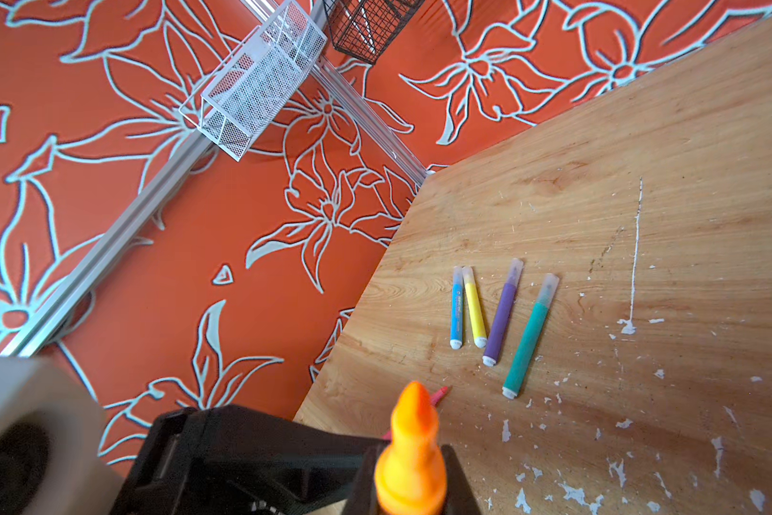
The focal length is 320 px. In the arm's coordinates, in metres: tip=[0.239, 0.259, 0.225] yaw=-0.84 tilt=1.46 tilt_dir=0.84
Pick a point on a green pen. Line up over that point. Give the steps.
Green pen: pixel (550, 284)
Where the gripper would land: below the image
Error right in the image ~ 0.028 m
Error up in the image ~ 0.235 m
Image right, in the arm's axes = (cos(yaw), sin(yaw)) = (cos(-0.84), sin(-0.84)) = (0.667, -0.745)
Image up, in the arm's axes = (-sin(yaw), cos(yaw)) = (0.745, 0.667)
Move = error right * image right + error up * image up = 0.028 * (0.667, -0.745) + 0.235 * (0.745, 0.667) = (0.194, 0.136) m
Target = tip + move = (0.239, 0.259) + (0.194, 0.136) = (0.433, 0.395) m
Distance to move = sqrt(0.194**2 + 0.136**2) = 0.237 m
Lined up before the move (within 0.02 m)? 0.237 >= 0.02, so no
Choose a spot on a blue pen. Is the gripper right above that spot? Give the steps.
Blue pen: pixel (457, 270)
Where the gripper would land: below the image
Error right in the image ~ -0.077 m
Error up in the image ~ 0.363 m
Image right, in the arm's axes = (cos(yaw), sin(yaw)) = (cos(-0.84), sin(-0.84)) = (0.667, -0.745)
Image up, in the arm's axes = (-sin(yaw), cos(yaw)) = (0.745, 0.667)
Move = error right * image right + error up * image up = -0.077 * (0.667, -0.745) + 0.363 * (0.745, 0.667) = (0.219, 0.299) m
Target = tip + move = (0.239, 0.259) + (0.219, 0.299) = (0.458, 0.558) m
Distance to move = sqrt(0.219**2 + 0.299**2) = 0.371 m
Lined up (within 0.02 m)? 0.371 >= 0.02, so no
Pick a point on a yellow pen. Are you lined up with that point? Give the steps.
Yellow pen: pixel (476, 316)
Where the gripper would land: below the image
Error right in the image ~ -0.067 m
Error up in the image ~ 0.258 m
Image right, in the arm's axes = (cos(yaw), sin(yaw)) = (cos(-0.84), sin(-0.84)) = (0.667, -0.745)
Image up, in the arm's axes = (-sin(yaw), cos(yaw)) = (0.745, 0.667)
Move = error right * image right + error up * image up = -0.067 * (0.667, -0.745) + 0.258 * (0.745, 0.667) = (0.148, 0.222) m
Target = tip + move = (0.239, 0.259) + (0.148, 0.222) = (0.387, 0.481) m
Distance to move = sqrt(0.148**2 + 0.222**2) = 0.267 m
Lined up (within 0.02 m)? 0.267 >= 0.02, so no
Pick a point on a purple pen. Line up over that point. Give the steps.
Purple pen: pixel (492, 352)
Where the gripper would land: below the image
Error right in the image ~ -0.060 m
Error up in the image ~ 0.199 m
Image right, in the arm's axes = (cos(yaw), sin(yaw)) = (cos(-0.84), sin(-0.84)) = (0.667, -0.745)
Image up, in the arm's axes = (-sin(yaw), cos(yaw)) = (0.745, 0.667)
Move = error right * image right + error up * image up = -0.060 * (0.667, -0.745) + 0.199 * (0.745, 0.667) = (0.108, 0.177) m
Target = tip + move = (0.239, 0.259) + (0.108, 0.177) = (0.347, 0.436) m
Distance to move = sqrt(0.108**2 + 0.177**2) = 0.207 m
Lined up before the move (within 0.02 m)? 0.207 >= 0.02, so no
